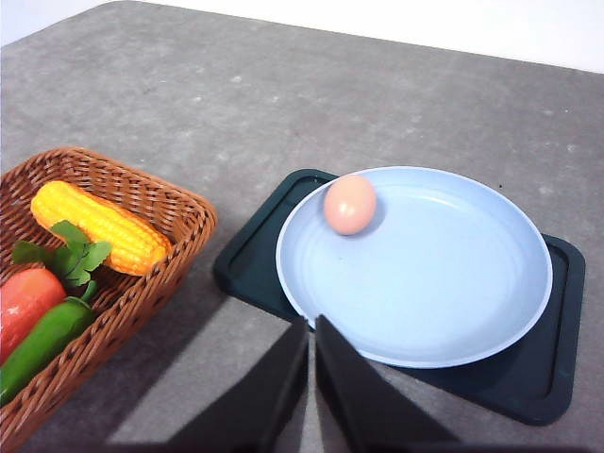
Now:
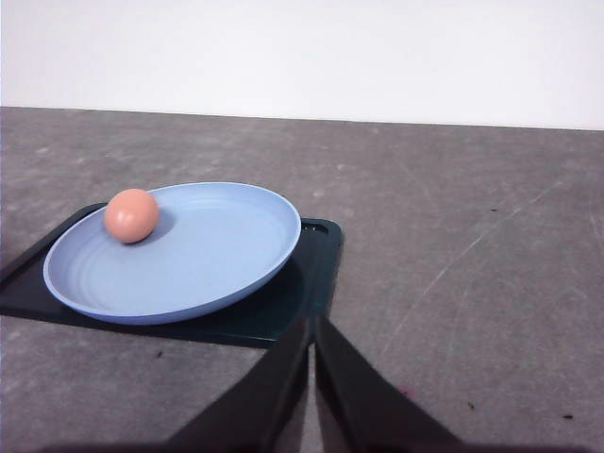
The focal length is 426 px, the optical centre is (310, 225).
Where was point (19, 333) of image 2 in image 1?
[254, 325]
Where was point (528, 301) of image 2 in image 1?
out of view
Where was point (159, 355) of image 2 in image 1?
hidden
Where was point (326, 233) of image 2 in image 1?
[565, 261]
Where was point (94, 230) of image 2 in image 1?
[311, 213]
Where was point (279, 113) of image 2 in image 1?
[488, 49]
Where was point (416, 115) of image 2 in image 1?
out of view
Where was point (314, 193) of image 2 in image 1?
[541, 189]
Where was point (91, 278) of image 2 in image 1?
[313, 275]
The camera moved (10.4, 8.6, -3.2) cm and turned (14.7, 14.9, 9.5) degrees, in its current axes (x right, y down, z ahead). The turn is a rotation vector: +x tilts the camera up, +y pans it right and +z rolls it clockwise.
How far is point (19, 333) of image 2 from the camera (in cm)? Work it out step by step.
In image 1: (254, 325)
Lens distortion: small
Corrected for the turn = (254, 325) rotated by (-14.7, -14.9, -9.5) degrees = (153, 483)
Shift in y = 483 - 333 = 150 px
Pixels from centre = 483 - 225 = 258 px
Depth = (focal length · move down - pixels from centre · move ahead) / shift = (426 · 8.6 - 258 · (-3.2)) / 150 = (3663.6 - (-825.6)) / 150 = 4489.2 / 150 = 29.9 cm
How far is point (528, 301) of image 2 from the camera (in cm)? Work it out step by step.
In image 1: out of view, so can't triangulate
Depth ≈ 32.5 cm
